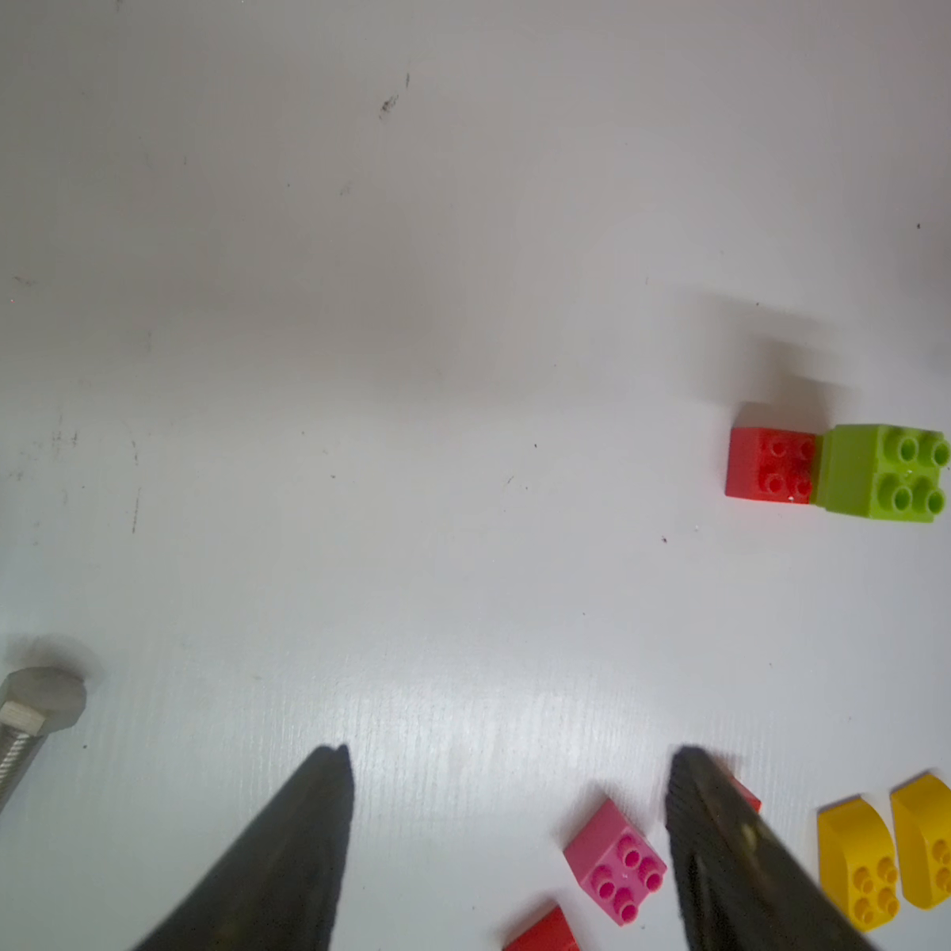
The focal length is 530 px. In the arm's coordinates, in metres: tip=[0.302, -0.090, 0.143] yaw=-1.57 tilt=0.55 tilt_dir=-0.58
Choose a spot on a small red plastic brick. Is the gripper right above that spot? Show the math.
Small red plastic brick: at (769, 453)
Spot straight below the gripper: (409, 600)
Error right in the image ≈ 0.159 m
Error up in the image ≈ 0.056 m
Image right, in the arm's axes = (cos(yaw), sin(yaw)) = (cos(-1.57), sin(-1.57)) = (0.001, -1.000)
Image up, in the arm's axes = (-sin(yaw), cos(yaw)) = (1.000, 0.001)
Move = error right × image right + error up × image up = 0.159 × (0.001, -1.000) + 0.056 × (1.000, 0.001) = (0.056, -0.159) m
New position = tip + move = (0.302, -0.090) + (0.056, -0.159) = (0.358, -0.249) m
Length of the move = √(0.056² + (-0.159)²) = 0.169 m
Lined up (within 0.02 m)? 0.169 ≥ 0.02, so no
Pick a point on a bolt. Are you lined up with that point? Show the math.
Bolt: at (40, 704)
Spot straight below the gripper: (409, 600)
Error right in the image ≈ -0.120 m
Error up in the image ≈ -0.019 m
Image right, in the arm's axes = (cos(yaw), sin(yaw)) = (cos(-1.57), sin(-1.57)) = (0.001, -1.000)
Image up, in the arm's axes = (-sin(yaw), cos(yaw)) = (1.000, 0.001)
Move = error right × image right + error up × image up = -0.120 × (0.001, -1.000) + (-0.019) × (1.000, 0.001) = (-0.019, 0.120) m
New position = tip + move = (0.302, -0.090) + (-0.019, 0.120) = (0.283, 0.030) m
Length of the move = √((-0.019)² + 0.120²) = 0.121 m
Lined up (within 0.02 m)? 0.121 ≥ 0.02, so no
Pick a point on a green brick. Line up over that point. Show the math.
Green brick: at (880, 464)
Spot straight below the gripper: (409, 600)
Error right in the image ≈ 0.185 m
Error up in the image ≈ 0.051 m
Image right, in the arm's axes = (cos(yaw), sin(yaw)) = (cos(-1.57), sin(-1.57)) = (0.001, -1.000)
Image up, in the arm's axes = (-sin(yaw), cos(yaw)) = (1.000, 0.001)
Move = error right × image right + error up × image up = 0.185 × (0.001, -1.000) + 0.051 × (1.000, 0.001) = (0.051, -0.185) m
New position = tip + move = (0.302, -0.090) + (0.051, -0.185) = (0.353, -0.275) m
Length of the move = √(0.051² + (-0.185)²) = 0.192 m
Lined up already (within 0.02 m)? 0.192 ≥ 0.02, so no
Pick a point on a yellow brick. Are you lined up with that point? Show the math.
Yellow brick: at (858, 873)
Spot straight below the gripper: (409, 600)
Error right in the image ≈ 0.224 m
Error up in the image ≈ -0.146 m
Image right, in the arm's axes = (cos(yaw), sin(yaw)) = (cos(-1.57), sin(-1.57)) = (0.001, -1.000)
Image up, in the arm's axes = (-sin(yaw), cos(yaw)) = (1.000, 0.001)
Move = error right × image right + error up × image up = 0.224 × (0.001, -1.000) + (-0.146) × (1.000, 0.001) = (-0.146, -0.224) m
New position = tip + move = (0.302, -0.090) + (-0.146, -0.224) = (0.156, -0.314) m
Length of the move = √((-0.146)² + (-0.224)²) = 0.267 m
Lined up (within 0.02 m)? 0.267 ≥ 0.02, so no
